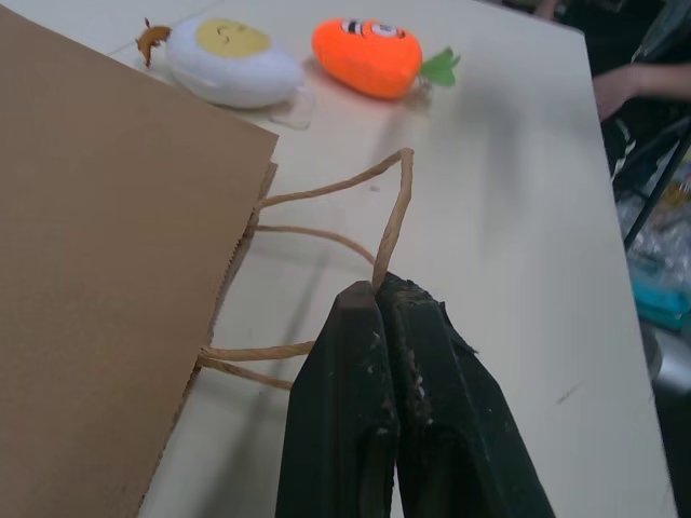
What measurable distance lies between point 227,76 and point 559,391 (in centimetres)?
25.2

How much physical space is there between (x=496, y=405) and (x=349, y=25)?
32.4 cm

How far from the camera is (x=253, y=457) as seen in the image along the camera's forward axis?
14.6 cm

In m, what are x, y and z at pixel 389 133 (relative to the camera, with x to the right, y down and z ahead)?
(0.031, -0.091, 0.305)

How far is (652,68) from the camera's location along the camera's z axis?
2.786 feet

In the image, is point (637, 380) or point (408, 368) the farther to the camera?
point (637, 380)

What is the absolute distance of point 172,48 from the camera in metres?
0.264

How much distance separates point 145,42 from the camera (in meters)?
0.279

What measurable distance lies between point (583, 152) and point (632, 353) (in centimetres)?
19.5

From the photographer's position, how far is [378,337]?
0.224 ft

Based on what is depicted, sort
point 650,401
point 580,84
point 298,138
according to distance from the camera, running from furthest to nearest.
point 580,84 > point 298,138 > point 650,401

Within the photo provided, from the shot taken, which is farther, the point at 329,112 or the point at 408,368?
the point at 329,112

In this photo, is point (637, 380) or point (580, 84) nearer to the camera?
point (637, 380)

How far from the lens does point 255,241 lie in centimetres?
20.4

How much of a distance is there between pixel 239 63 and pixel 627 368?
27.7 centimetres

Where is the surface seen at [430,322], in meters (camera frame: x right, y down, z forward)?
(0.014, 0.011, 0.072)

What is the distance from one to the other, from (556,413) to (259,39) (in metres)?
0.273

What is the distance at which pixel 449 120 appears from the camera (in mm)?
335

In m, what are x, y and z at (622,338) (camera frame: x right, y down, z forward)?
(0.148, 0.042, 0.225)

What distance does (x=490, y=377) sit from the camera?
0.218 feet

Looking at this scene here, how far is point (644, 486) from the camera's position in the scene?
173 mm

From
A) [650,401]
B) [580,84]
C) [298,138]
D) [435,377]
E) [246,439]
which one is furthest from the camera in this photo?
[580,84]

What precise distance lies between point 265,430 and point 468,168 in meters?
0.223
